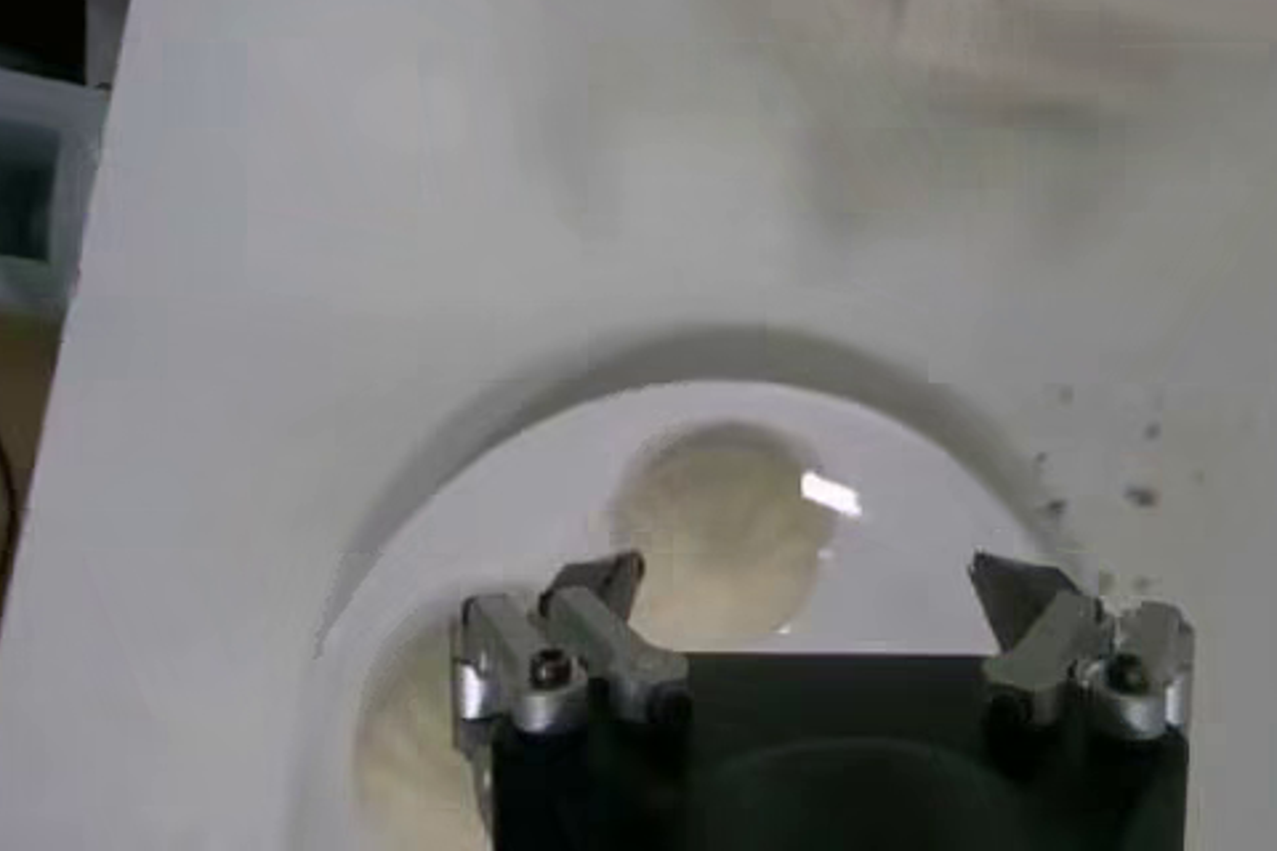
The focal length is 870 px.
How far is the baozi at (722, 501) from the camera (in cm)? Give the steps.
Physical size: about 8.6 cm
Endpoints: (706, 429), (753, 637)
Size in the image = sqrt((753 - 706)^2 + (637 - 429)^2) = 213 px
Depth = focal length * physical size / size in the image = 870 * 8.6 / 213 = 35.1 cm
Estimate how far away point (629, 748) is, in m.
0.14
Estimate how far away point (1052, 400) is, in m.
0.37
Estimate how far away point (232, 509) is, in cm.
32.8
